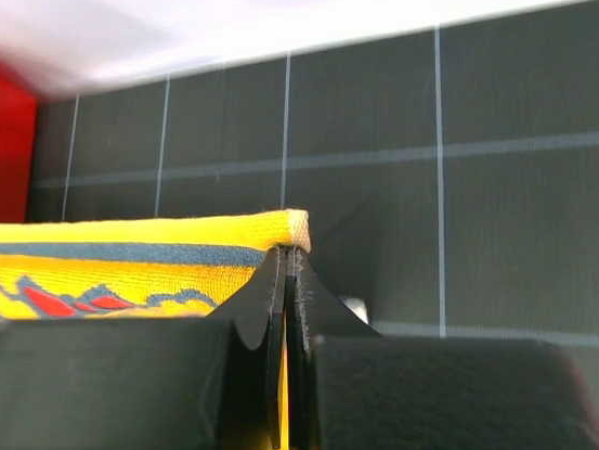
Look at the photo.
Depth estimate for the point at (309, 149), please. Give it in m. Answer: 0.293 metres
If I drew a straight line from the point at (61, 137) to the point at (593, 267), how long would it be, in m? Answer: 0.423 metres
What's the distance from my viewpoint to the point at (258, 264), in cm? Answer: 14.7 centimetres
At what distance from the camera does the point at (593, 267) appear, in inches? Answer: 8.8 inches
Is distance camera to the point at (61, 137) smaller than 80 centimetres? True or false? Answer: True
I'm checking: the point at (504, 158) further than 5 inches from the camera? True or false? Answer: True
